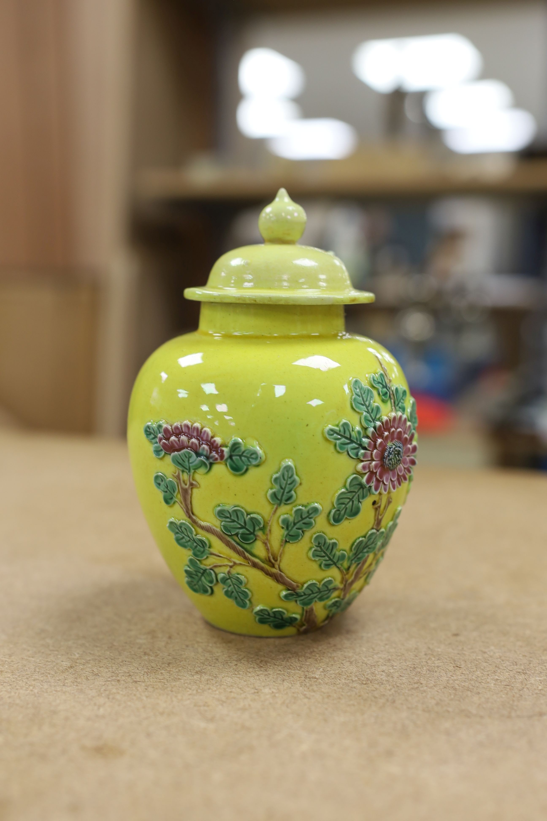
What's the physical length of the yellow ginger jar?
Options: 327 millimetres | 200 millimetres | 879 millimetres | 536 millimetres
200 millimetres

In the real world, how long is the domed lid near [280, 267]?
Options: 324 millimetres | 165 millimetres | 85 millimetres
85 millimetres

Does the yellow ginger jar measure wider than 300 millimetres across?
Options: No | Yes
No

Give the depth of the yellow ginger jar relative to the camera.
Options: 851 millimetres | 522 millimetres | 1387 millimetres
522 millimetres

how long the lid rim is?
Options: 25 millimetres | 37 millimetres | 85 millimetres | 56 millimetres
85 millimetres

